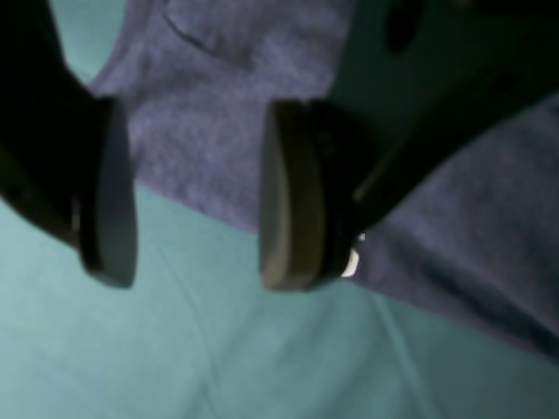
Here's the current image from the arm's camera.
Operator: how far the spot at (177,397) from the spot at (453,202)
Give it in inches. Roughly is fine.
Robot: Looks like 10 inches.
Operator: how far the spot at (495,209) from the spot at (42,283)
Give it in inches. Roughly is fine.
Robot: Looks like 13 inches.
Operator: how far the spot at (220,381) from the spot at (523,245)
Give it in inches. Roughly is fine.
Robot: Looks like 8 inches.
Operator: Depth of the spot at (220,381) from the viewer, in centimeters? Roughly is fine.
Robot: That's 34 centimeters.
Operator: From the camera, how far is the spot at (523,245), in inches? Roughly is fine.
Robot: Around 10 inches.
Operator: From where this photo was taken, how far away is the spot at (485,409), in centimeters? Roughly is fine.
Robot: Estimated at 29 centimeters.
